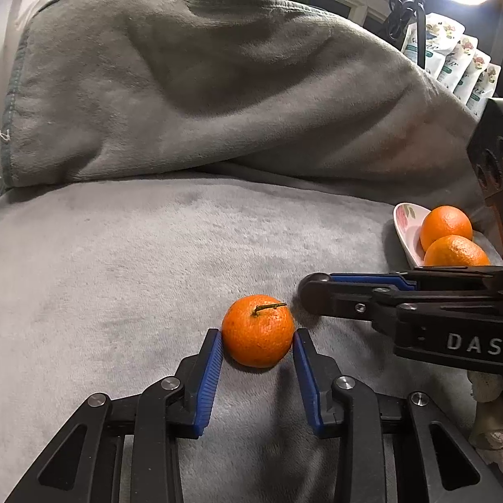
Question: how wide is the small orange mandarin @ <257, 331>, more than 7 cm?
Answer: No.

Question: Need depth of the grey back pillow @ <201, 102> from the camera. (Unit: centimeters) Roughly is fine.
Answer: Approx. 18 cm.

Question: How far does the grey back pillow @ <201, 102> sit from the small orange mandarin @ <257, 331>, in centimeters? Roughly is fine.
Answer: Approx. 19 cm.

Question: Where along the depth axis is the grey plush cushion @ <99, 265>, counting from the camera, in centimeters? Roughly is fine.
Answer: Approx. 14 cm.

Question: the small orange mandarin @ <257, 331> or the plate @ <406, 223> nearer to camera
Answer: The small orange mandarin.

